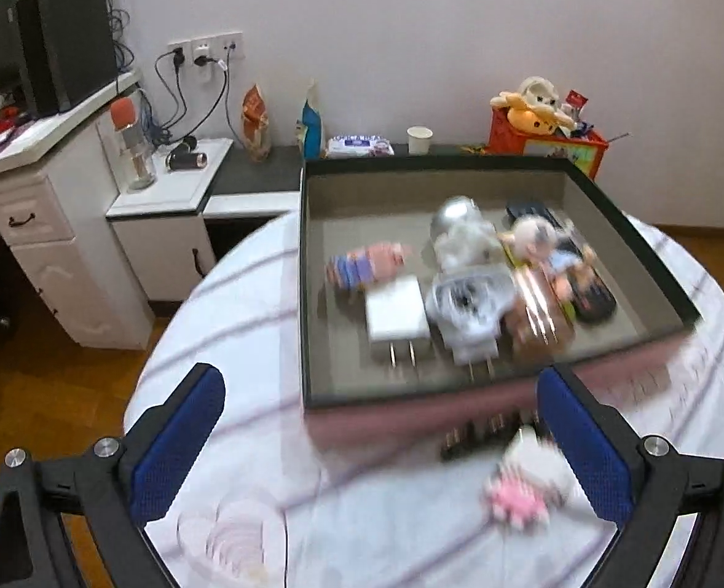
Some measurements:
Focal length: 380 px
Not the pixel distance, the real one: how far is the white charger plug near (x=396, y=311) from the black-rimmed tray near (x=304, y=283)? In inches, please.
2.5 inches
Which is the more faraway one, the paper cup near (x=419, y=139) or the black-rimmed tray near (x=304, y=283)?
The paper cup
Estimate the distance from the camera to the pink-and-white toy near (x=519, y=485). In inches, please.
6.8 inches
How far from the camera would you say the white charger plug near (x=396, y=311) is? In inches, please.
9.8 inches
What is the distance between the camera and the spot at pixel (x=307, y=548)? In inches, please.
6.5 inches
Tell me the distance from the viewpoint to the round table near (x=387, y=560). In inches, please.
6.4 inches
